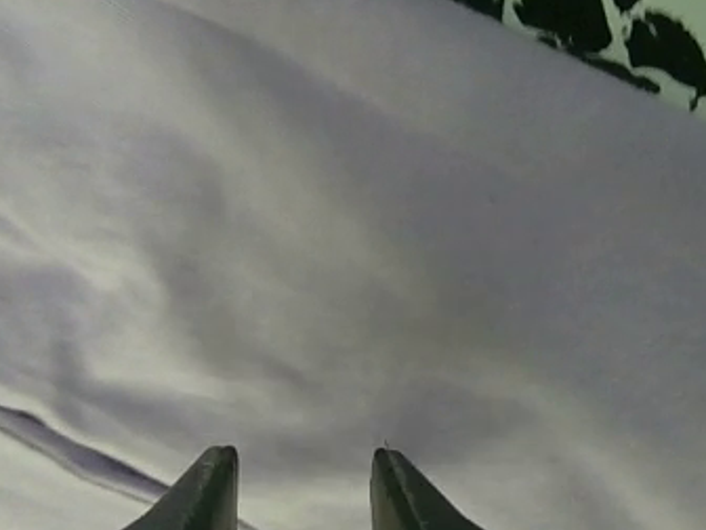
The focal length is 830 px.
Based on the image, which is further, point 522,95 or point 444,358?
point 444,358

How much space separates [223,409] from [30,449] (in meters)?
0.055

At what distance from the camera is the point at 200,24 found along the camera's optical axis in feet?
0.451

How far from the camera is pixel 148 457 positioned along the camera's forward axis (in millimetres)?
181

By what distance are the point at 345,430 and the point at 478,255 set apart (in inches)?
1.85

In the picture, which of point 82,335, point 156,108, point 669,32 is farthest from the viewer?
point 82,335

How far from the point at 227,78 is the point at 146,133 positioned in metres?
0.019

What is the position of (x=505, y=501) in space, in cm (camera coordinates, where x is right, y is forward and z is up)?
(3.0, 16.2, -4.7)

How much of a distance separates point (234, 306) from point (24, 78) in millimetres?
56

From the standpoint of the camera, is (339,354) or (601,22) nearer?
(601,22)

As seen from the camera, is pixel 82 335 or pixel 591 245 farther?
pixel 82 335

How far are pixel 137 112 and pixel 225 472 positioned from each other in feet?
0.212

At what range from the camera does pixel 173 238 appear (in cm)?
15.5

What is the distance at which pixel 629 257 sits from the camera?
0.136 metres

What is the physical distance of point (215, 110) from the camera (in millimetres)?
143

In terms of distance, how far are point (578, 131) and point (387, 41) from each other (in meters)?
0.032

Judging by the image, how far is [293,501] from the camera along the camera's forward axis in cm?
17.6

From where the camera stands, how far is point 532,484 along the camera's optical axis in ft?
0.521

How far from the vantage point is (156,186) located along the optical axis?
152 mm

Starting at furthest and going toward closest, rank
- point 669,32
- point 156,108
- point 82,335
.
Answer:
1. point 82,335
2. point 156,108
3. point 669,32

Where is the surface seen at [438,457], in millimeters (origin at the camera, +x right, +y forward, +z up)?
(17, 161, -38)

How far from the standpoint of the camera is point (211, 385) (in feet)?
0.552

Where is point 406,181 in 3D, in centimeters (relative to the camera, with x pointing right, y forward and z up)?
(0.9, 14.0, 1.3)
